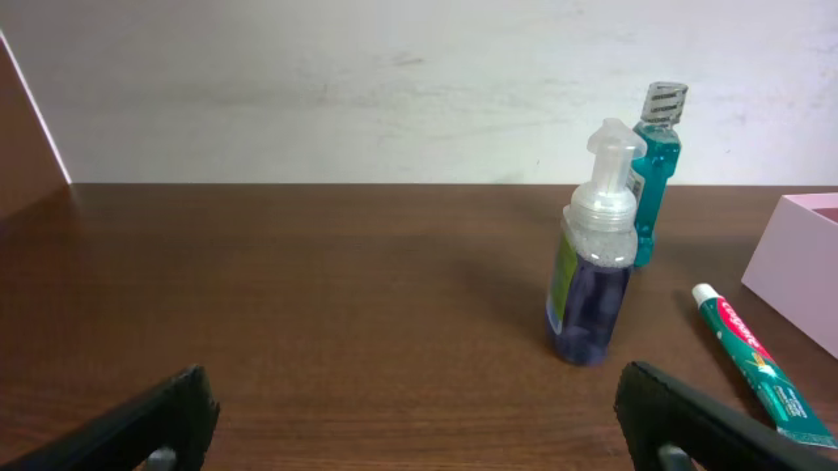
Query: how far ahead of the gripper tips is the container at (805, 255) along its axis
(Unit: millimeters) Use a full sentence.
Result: Counting only the direction the gripper points, the container at (805, 255) is ahead of the jaw tips by 235 mm.
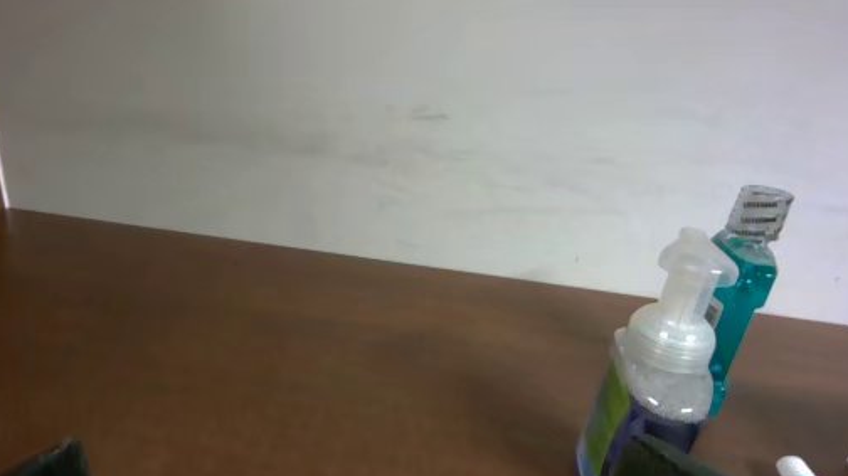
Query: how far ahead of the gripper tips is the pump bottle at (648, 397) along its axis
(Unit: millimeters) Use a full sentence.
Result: Counting only the direction the gripper points, the pump bottle at (648, 397) is ahead of the jaw tips by 155 mm.
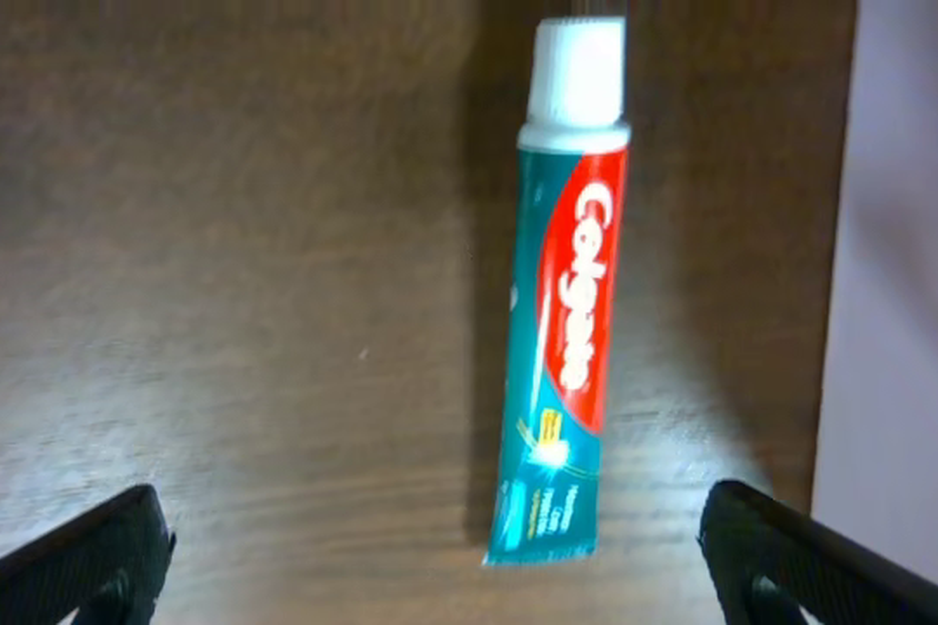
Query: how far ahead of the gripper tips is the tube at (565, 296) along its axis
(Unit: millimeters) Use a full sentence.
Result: Counting only the direction the gripper points, the tube at (565, 296) is ahead of the jaw tips by 39 mm.
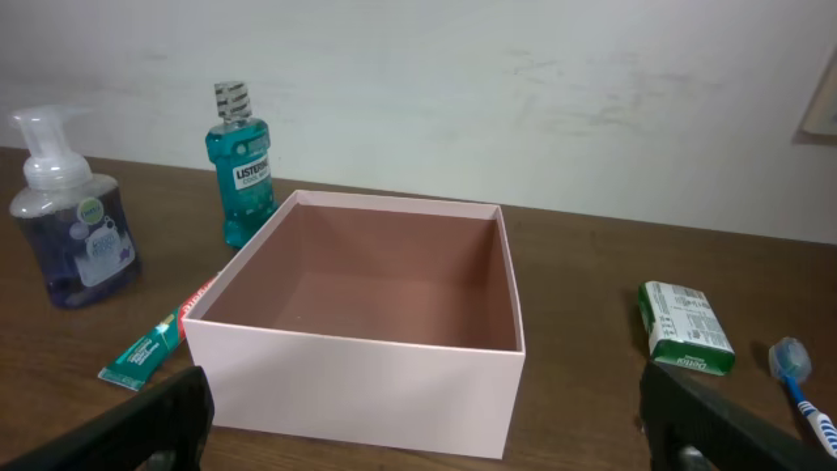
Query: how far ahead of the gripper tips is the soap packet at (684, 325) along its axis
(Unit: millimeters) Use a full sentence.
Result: Counting only the direction the gripper points, the soap packet at (684, 325) is ahead of the jaw tips by 215 mm.
